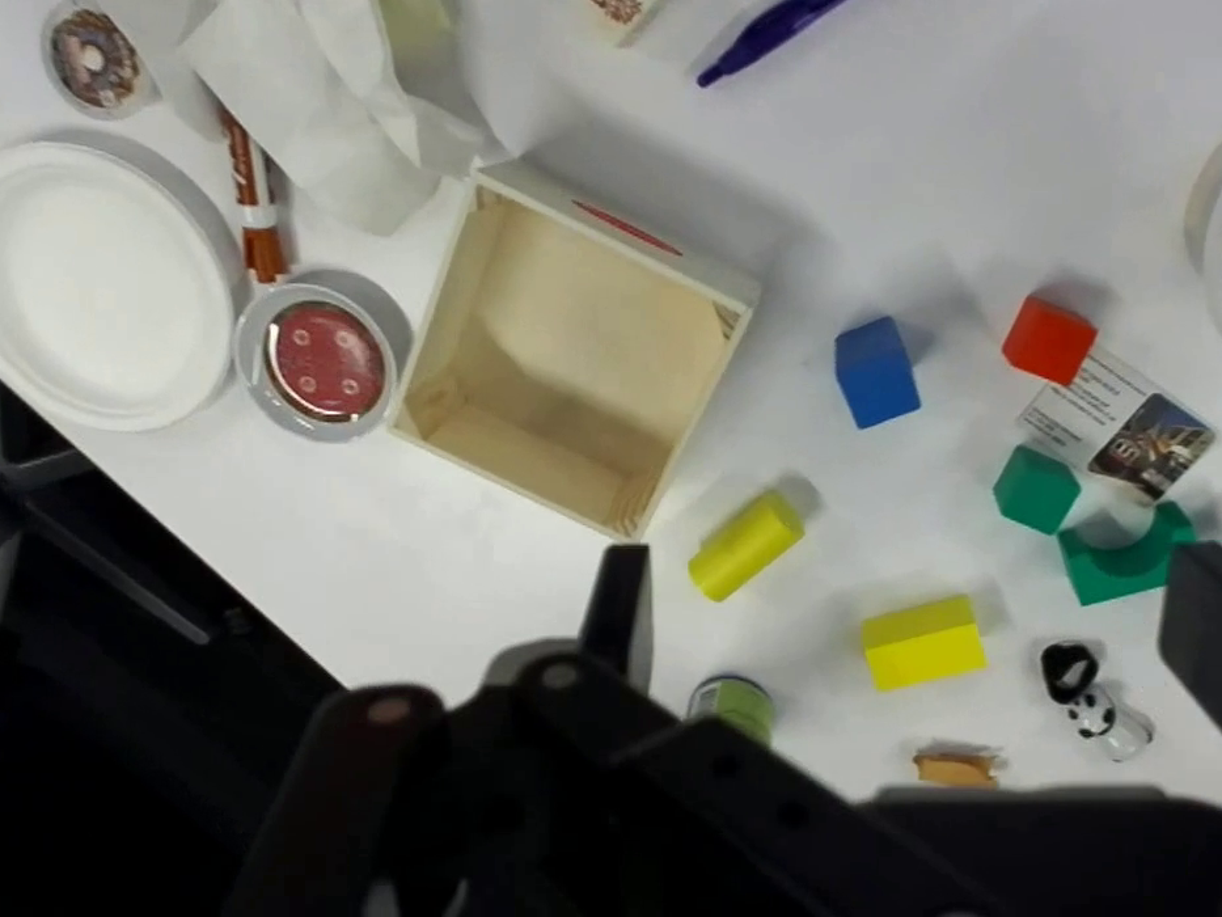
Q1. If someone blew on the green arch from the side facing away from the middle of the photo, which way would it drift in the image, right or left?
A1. Left

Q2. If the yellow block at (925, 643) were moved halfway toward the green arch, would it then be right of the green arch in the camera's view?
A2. No

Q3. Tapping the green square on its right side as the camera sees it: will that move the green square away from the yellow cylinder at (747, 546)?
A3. No

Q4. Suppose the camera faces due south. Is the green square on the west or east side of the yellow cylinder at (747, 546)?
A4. West

